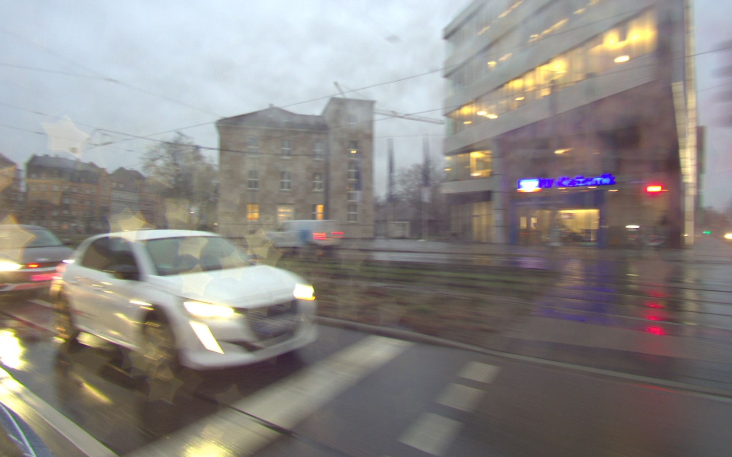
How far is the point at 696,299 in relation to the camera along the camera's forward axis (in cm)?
826

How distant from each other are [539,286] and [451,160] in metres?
31.1

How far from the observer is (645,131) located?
2966 centimetres

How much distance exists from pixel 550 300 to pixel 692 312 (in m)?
2.11

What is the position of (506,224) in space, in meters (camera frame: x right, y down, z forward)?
(11.34, -0.33, 34.37)

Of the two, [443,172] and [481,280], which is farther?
[443,172]

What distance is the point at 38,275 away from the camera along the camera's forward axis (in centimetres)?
848

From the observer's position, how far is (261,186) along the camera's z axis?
45.7 meters

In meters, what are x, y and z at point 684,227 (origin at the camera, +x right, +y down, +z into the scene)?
(19.71, -0.07, 26.71)

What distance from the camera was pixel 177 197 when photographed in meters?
64.9

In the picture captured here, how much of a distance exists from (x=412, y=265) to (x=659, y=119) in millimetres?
21576

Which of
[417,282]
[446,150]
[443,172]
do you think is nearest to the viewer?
[417,282]

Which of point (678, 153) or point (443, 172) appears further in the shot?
point (443, 172)

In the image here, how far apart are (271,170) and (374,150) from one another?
11.8 m

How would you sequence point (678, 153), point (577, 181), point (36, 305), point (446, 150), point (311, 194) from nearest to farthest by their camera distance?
point (36, 305) < point (678, 153) < point (577, 181) < point (446, 150) < point (311, 194)

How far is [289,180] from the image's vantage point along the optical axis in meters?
46.7

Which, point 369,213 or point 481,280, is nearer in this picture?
point 481,280

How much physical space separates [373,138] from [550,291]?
4013 centimetres

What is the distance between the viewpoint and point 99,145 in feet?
69.3

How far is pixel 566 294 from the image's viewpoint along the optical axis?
8.99m

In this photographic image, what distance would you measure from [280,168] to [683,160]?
116 ft

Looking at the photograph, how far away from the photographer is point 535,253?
20857 mm

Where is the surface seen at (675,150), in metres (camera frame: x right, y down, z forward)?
(18.67, -4.59, 25.96)
